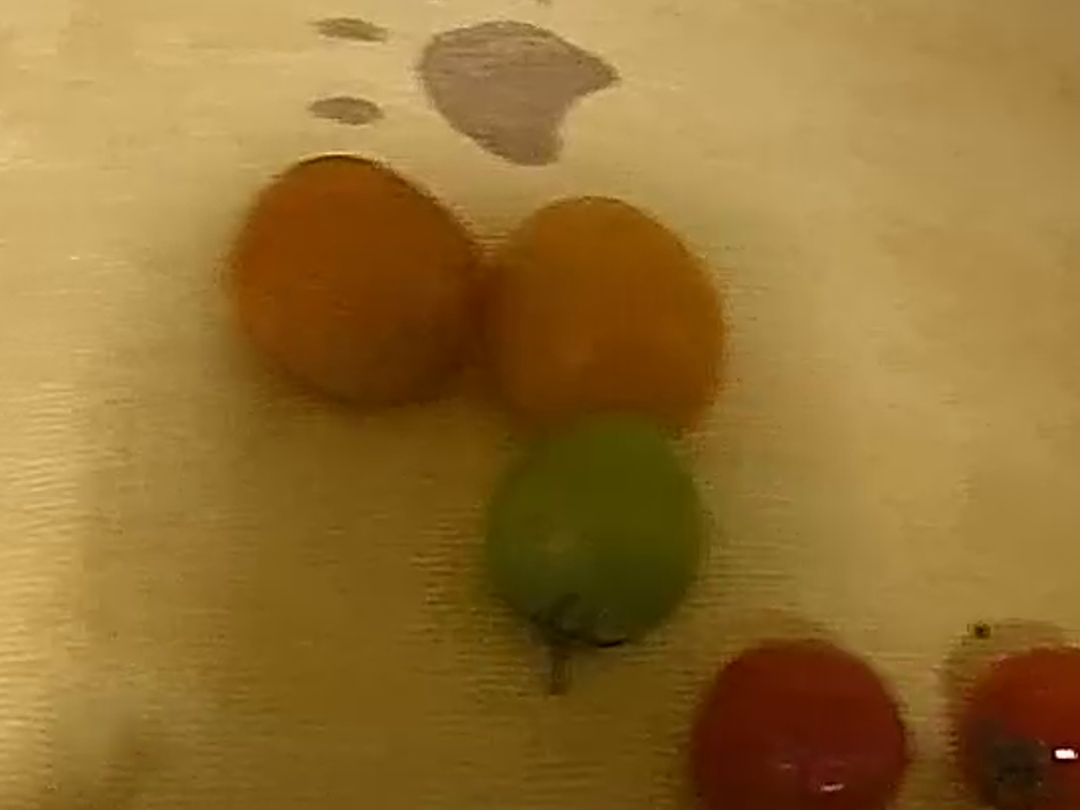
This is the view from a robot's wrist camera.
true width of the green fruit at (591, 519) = 2.9 cm.
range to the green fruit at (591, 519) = 15.1 cm.
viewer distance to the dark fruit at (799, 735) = 14.2 cm.
